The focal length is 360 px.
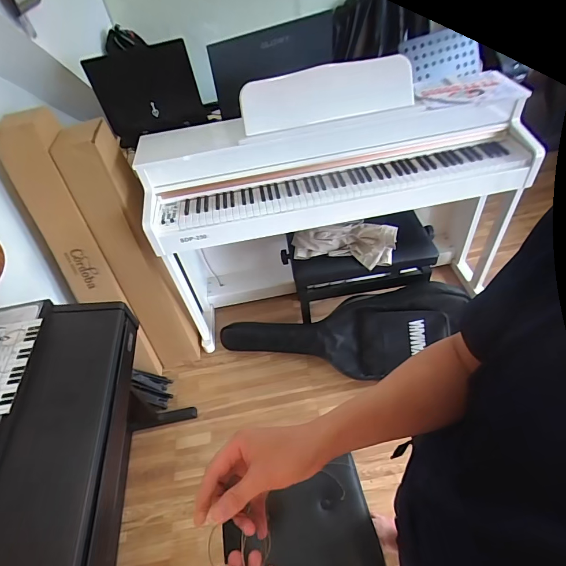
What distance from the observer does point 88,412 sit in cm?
85.2

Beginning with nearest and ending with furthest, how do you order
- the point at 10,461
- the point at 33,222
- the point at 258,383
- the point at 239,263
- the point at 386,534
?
1. the point at 10,461
2. the point at 386,534
3. the point at 33,222
4. the point at 258,383
5. the point at 239,263

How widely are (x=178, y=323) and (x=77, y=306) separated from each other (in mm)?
629

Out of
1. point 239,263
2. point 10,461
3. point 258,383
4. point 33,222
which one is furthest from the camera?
point 239,263

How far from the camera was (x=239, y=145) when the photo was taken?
123.7 centimetres

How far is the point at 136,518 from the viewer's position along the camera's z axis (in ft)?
4.337

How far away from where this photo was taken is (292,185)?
1322 millimetres

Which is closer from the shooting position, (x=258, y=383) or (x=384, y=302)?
(x=384, y=302)

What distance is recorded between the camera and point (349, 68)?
1.127 meters

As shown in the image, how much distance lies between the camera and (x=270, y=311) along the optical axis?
71.55 inches

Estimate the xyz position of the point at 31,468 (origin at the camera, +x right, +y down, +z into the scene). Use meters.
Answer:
(-0.521, 0.384, 0.755)

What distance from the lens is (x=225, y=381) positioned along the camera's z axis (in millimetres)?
1636

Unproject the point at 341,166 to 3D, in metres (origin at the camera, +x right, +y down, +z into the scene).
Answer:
(0.206, -0.413, 1.294)

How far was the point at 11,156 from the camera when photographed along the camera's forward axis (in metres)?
1.183

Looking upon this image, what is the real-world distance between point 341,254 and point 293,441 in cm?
99.5

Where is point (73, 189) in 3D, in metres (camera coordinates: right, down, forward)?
(-0.716, -0.318, 1.242)

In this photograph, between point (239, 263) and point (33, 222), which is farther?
point (239, 263)

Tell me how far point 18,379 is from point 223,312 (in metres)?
1.086

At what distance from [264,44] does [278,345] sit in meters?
1.163

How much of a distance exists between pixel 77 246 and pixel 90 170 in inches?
11.84

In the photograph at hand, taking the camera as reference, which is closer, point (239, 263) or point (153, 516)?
point (153, 516)

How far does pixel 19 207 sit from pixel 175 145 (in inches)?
22.77

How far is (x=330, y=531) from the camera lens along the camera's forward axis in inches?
32.01
